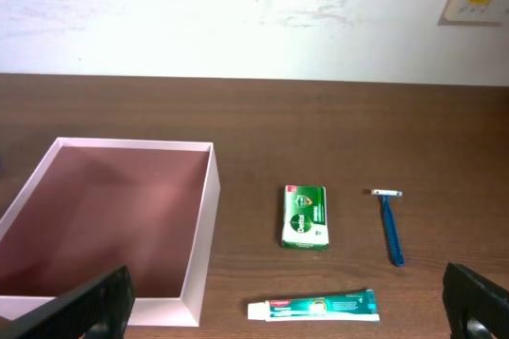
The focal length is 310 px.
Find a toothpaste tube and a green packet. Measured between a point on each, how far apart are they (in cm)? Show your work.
Toothpaste tube: at (353, 307), depth ≈ 34.3 cm
Green packet: at (305, 210), depth ≈ 40.4 cm
Difference across the image ≈ 11.2 cm
Depth difference = 40.4 - 34.3 = 6.1 cm
Distance = √(difference across the image² + depth difference²) = √(11.2² + 6.1²) = 12.8 cm
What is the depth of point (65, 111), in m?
0.546
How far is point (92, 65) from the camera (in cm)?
60.8
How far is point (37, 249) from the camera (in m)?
0.344
